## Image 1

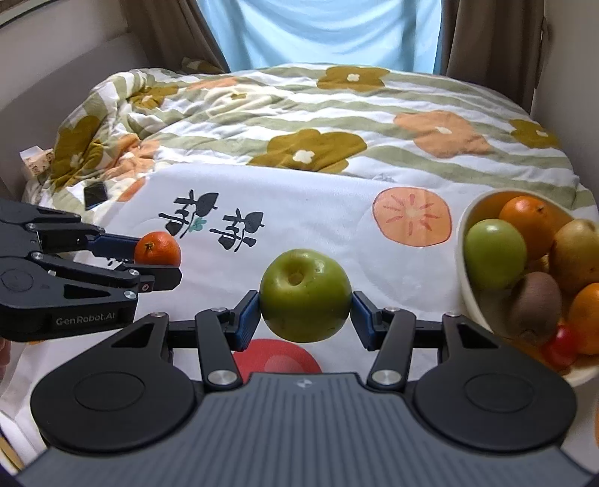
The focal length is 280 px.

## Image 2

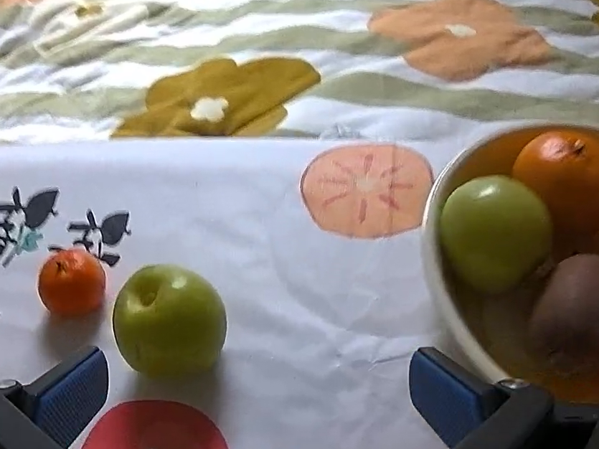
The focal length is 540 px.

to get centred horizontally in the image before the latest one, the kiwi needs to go left.
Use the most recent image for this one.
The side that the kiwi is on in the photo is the right.
